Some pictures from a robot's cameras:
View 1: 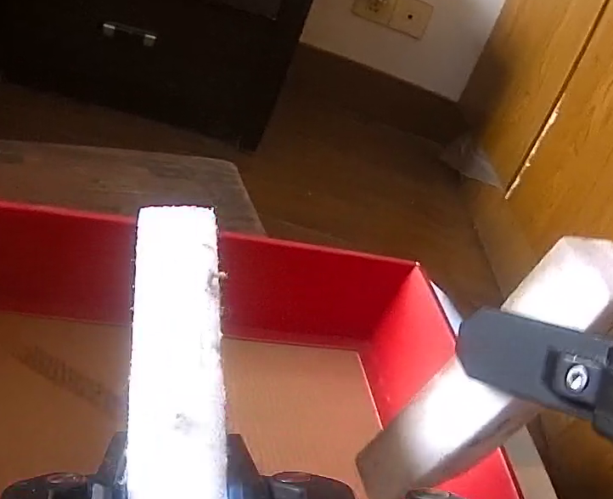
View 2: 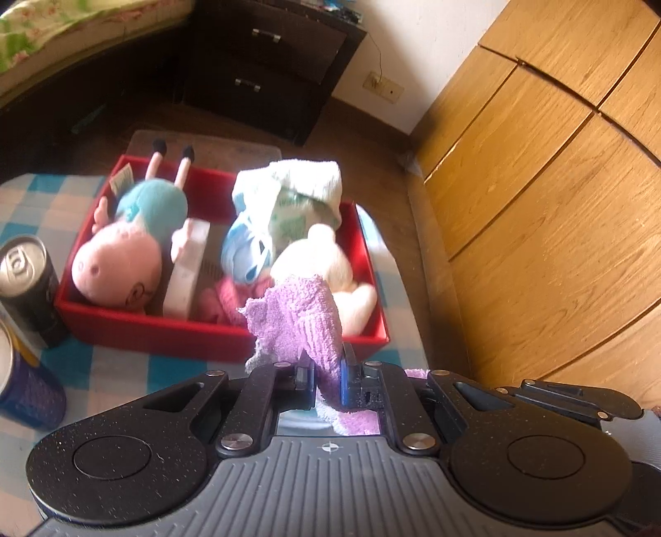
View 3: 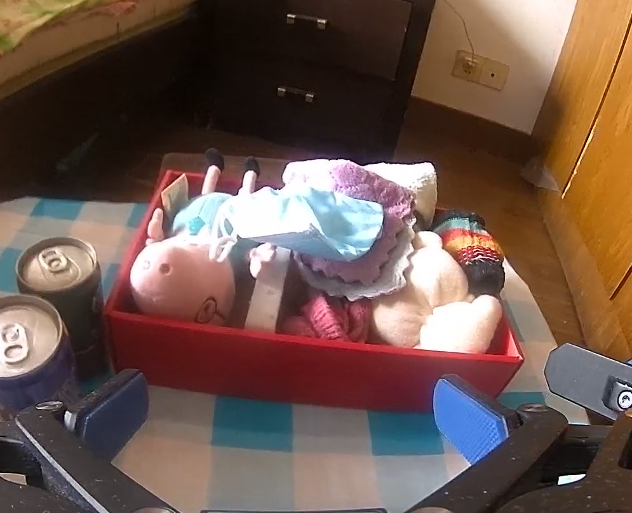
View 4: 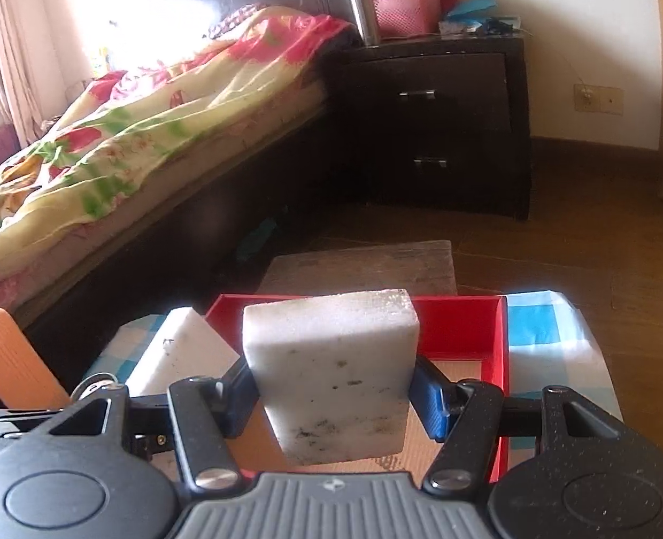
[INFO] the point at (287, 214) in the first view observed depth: 101.0 cm.
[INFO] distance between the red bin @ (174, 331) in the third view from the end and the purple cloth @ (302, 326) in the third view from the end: 12.6 cm.
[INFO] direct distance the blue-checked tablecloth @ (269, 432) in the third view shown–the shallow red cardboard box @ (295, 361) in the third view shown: 5.6 cm.
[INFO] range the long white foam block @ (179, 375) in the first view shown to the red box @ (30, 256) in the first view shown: 22.7 cm.
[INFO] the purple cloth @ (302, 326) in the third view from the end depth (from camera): 12.9 cm.
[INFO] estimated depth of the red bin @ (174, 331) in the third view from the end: 20.2 cm.
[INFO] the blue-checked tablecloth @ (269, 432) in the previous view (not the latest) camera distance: 30.5 cm.
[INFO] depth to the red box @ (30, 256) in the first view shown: 31.0 cm.
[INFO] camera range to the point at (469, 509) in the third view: 6.4 cm.
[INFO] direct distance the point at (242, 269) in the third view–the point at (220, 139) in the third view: 91.0 cm.
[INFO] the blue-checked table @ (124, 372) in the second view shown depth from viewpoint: 21.6 cm.
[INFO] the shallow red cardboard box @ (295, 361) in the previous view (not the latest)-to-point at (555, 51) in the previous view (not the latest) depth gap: 94.1 cm.
